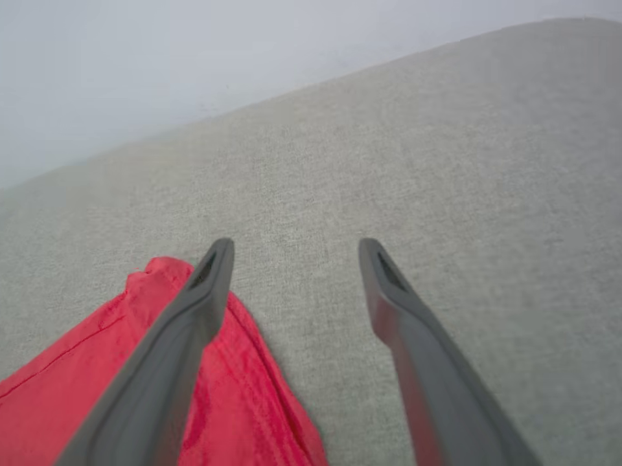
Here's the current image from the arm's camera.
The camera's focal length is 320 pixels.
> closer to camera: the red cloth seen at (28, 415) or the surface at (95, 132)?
The red cloth seen at (28, 415)
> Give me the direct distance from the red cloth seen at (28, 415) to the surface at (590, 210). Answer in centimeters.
33.6 cm
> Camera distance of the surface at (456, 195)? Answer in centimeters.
19.4 cm
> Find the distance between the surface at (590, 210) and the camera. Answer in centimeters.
17.0 cm
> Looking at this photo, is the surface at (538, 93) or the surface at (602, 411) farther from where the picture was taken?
The surface at (538, 93)
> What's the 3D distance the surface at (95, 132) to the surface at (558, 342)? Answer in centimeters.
65.9 cm
